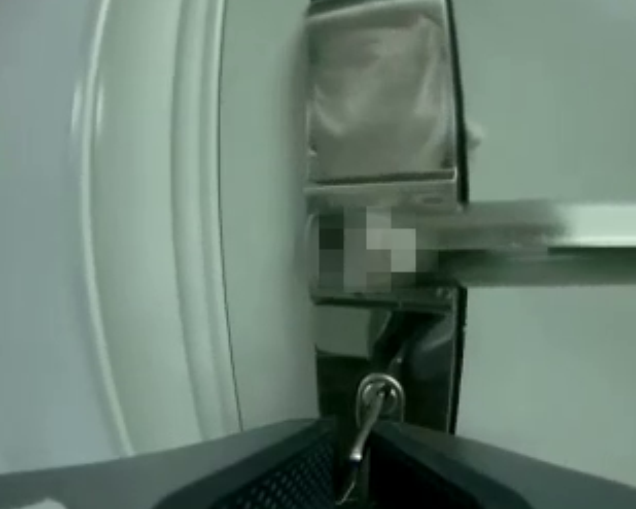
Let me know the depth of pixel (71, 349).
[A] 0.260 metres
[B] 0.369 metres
[A] 0.260 metres
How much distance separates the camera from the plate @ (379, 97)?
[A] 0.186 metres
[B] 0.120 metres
[B] 0.120 metres
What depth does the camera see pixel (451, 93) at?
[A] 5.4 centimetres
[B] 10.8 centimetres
[B] 10.8 centimetres
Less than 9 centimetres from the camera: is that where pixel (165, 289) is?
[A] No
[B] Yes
[A] No
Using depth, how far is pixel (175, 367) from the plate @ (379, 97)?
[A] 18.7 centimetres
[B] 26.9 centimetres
[A] 18.7 centimetres
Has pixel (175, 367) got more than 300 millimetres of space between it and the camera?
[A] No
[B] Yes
[A] No
